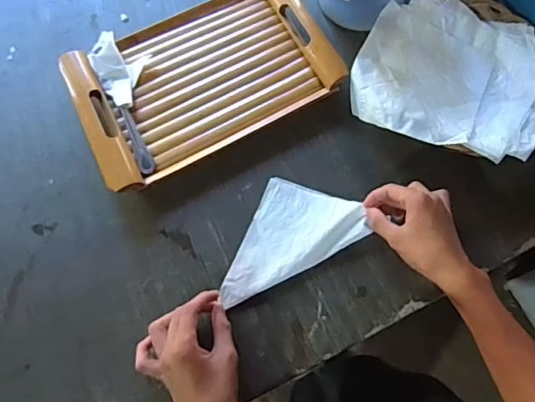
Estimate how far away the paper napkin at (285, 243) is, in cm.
58.7
